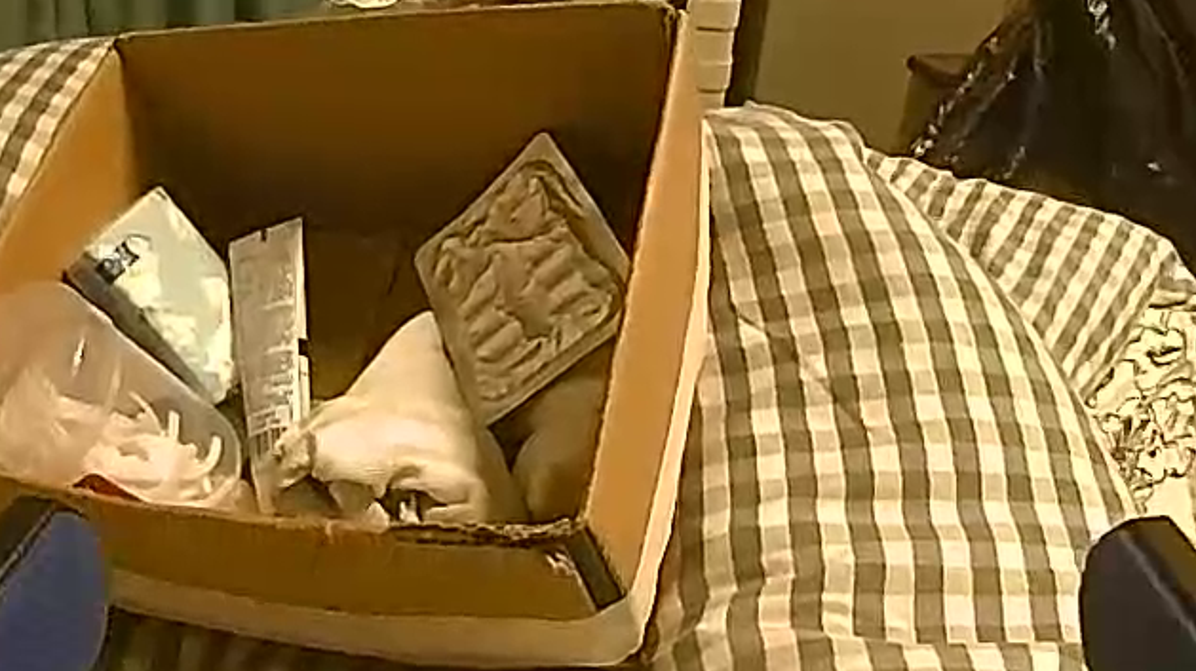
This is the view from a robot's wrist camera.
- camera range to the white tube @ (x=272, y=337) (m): 0.383
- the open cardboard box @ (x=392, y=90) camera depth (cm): 40.2
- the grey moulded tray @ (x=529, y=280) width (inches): 2.6
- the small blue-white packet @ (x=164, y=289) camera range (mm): 379
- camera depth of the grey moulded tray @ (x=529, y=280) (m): 0.364
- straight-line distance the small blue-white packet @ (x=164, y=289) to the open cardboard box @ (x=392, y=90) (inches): 4.1
